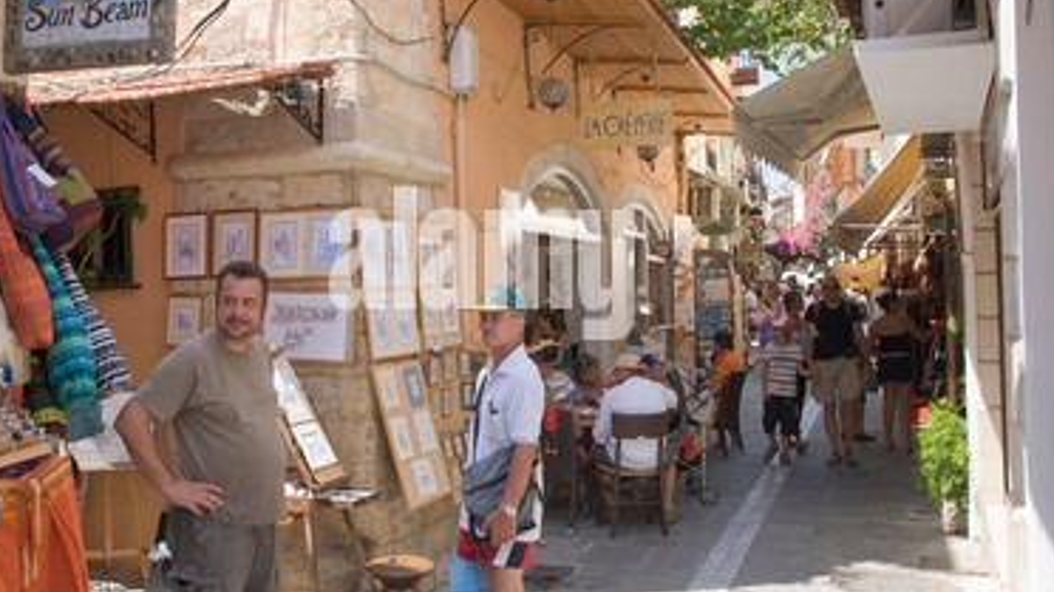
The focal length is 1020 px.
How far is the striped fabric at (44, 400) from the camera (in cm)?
396.7
